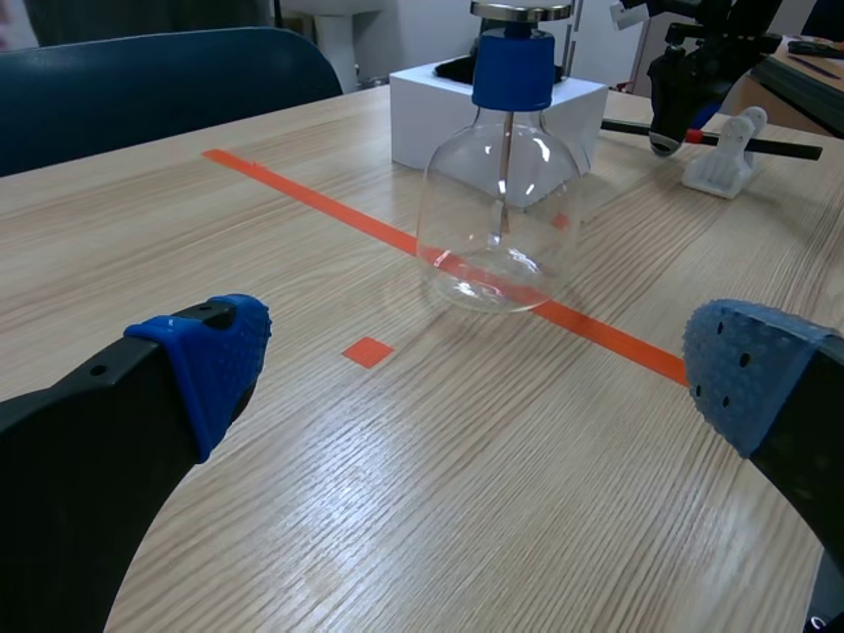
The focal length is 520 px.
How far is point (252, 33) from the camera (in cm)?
63.0
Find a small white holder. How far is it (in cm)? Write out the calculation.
Pixel: (719, 172)
Edge pixels: (703, 190), (766, 118)
Apparent span = sqrt((766 - 703)^2 + (190 - 118)^2) = 96 px
Physical span: about 8.3 cm
Distance = focal length * physical span / apparent span = 520 * 8.3 / 96 = 45.0 cm
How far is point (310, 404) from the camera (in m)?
0.244
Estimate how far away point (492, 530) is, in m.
0.196
